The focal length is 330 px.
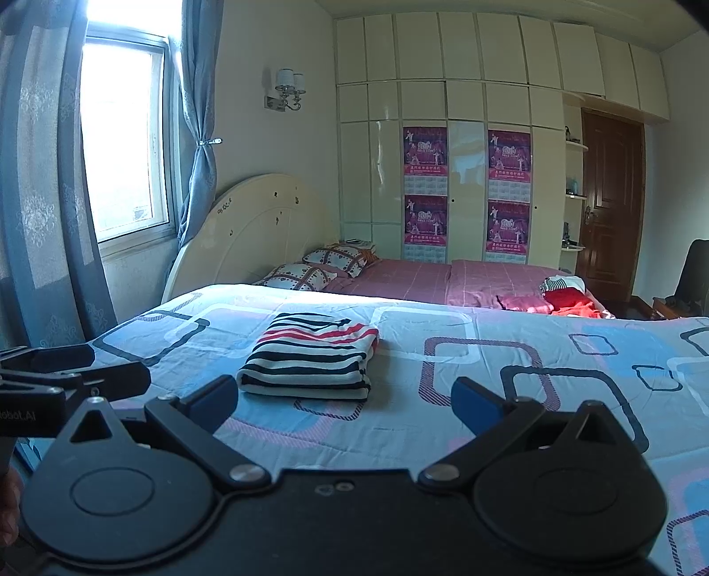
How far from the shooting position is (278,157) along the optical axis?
81.45 inches

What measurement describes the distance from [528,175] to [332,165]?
183.0 centimetres

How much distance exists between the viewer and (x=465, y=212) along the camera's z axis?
111.20 inches

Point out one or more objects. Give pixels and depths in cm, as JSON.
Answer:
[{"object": "wardrobe", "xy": [465, 177], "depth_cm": 270.5}]

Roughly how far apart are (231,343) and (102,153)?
3.418ft

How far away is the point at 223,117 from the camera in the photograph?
1.501 m

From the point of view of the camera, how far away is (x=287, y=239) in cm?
219.7

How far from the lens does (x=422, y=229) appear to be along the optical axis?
3.019 m

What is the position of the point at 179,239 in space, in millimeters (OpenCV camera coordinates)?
(-769, -303, 1367)

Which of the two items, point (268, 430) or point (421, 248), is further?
point (421, 248)

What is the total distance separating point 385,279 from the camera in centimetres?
218.1

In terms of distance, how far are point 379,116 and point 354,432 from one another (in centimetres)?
300.7

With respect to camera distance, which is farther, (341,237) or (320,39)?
(341,237)

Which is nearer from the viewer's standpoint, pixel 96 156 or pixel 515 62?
pixel 96 156

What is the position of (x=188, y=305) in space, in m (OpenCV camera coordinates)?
(-0.484, 0.003, 0.937)

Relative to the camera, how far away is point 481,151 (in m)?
2.563

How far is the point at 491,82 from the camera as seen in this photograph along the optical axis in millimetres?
2258

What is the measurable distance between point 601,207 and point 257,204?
340.9 centimetres
